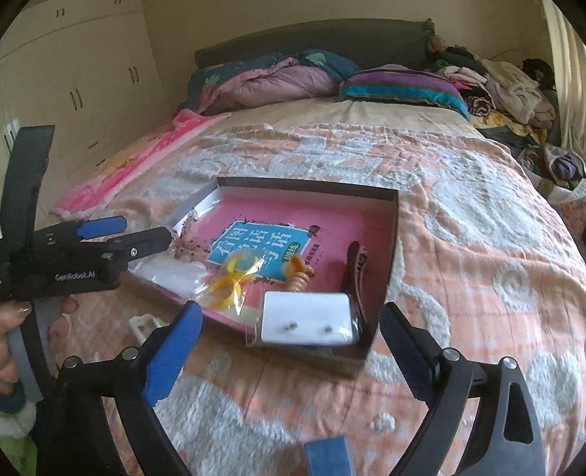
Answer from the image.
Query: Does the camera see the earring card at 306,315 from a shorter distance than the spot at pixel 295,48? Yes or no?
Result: yes
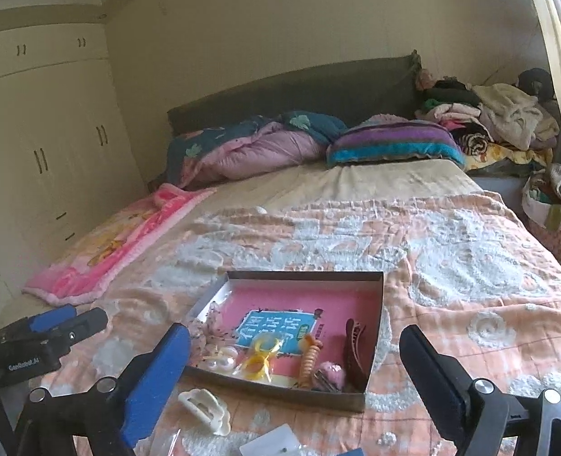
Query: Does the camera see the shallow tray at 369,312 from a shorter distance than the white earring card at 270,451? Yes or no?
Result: no
